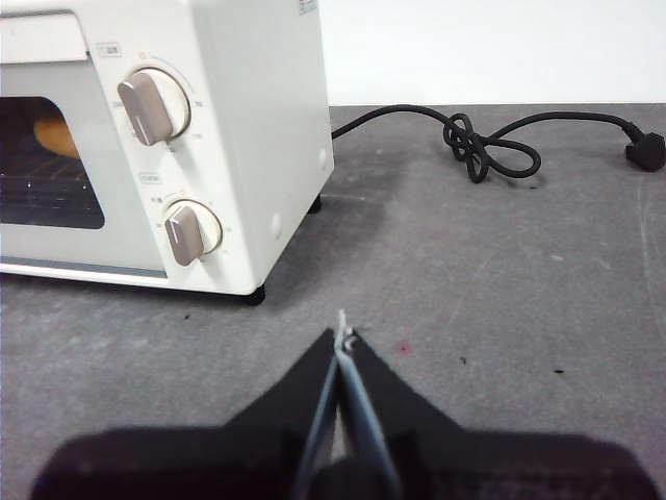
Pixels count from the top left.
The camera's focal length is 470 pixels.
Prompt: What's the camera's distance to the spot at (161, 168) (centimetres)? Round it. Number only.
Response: 27

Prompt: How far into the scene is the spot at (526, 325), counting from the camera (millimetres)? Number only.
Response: 308

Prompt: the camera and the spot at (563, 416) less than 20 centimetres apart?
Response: Nope

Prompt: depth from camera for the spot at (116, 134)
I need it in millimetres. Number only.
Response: 265

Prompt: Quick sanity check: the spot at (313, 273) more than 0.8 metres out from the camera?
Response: Nope

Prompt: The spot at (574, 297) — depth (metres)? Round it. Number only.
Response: 0.33

